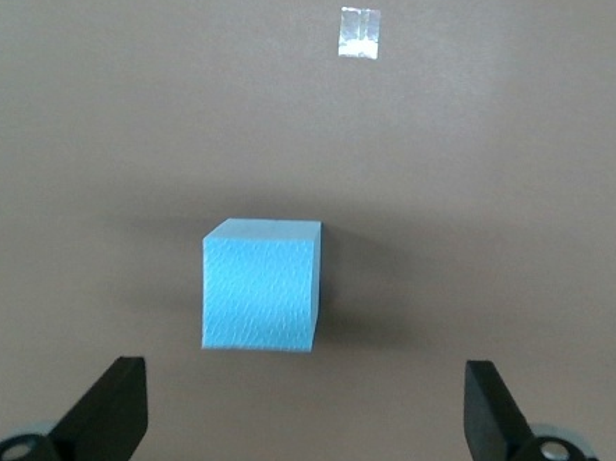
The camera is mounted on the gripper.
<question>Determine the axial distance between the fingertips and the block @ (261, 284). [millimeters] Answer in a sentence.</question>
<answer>Counting only the direction the gripper points, the block @ (261, 284) is ahead of the jaw tips by 118 millimeters.</answer>
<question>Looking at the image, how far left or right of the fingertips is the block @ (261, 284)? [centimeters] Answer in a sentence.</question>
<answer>Laterally, the block @ (261, 284) lies away from the gripper tips by 3.2 centimeters left.</answer>
